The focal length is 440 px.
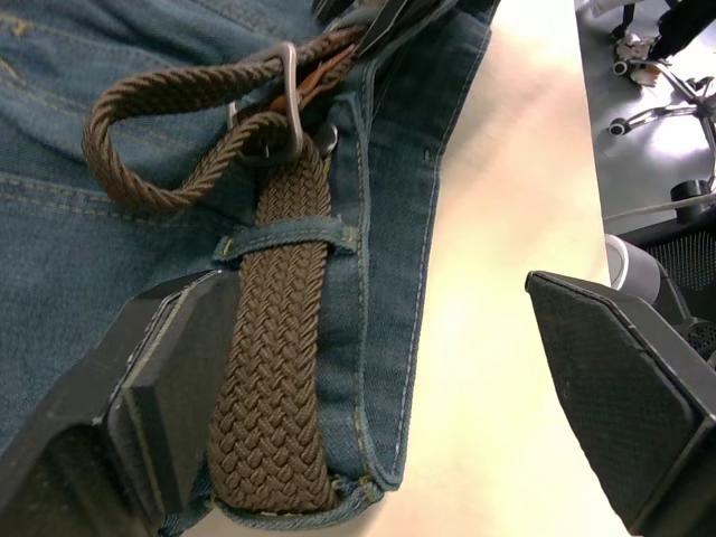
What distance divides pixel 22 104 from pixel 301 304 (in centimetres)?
13.4

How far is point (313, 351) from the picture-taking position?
0.385ft

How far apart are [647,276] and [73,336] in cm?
41.4

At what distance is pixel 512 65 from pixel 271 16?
0.152 meters

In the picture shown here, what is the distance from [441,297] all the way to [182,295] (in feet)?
0.441

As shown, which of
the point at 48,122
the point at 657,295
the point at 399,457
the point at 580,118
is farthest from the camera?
the point at 657,295

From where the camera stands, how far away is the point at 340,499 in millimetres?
107

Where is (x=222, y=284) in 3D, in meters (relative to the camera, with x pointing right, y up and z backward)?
(-0.027, -0.004, -0.088)

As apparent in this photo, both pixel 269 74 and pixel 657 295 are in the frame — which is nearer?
pixel 269 74

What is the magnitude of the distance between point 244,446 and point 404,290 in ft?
0.297

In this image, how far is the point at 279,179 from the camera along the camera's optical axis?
0.155 meters

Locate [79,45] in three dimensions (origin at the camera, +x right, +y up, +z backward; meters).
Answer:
(-0.113, 0.091, -0.180)

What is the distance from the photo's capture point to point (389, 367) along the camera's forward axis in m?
0.155

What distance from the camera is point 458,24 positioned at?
0.233 m

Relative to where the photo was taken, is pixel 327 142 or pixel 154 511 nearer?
pixel 154 511

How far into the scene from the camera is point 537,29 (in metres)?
0.299

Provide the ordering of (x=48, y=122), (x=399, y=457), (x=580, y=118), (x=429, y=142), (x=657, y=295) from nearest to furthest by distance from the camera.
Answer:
(x=399, y=457)
(x=48, y=122)
(x=429, y=142)
(x=580, y=118)
(x=657, y=295)

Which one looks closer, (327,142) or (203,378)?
(203,378)

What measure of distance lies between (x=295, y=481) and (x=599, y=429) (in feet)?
0.221

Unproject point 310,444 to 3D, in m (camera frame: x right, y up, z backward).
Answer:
(-0.011, -0.043, -0.107)

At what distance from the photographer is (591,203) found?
24.5 centimetres

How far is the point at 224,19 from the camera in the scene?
20.4 centimetres

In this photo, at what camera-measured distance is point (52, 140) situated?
0.156 metres
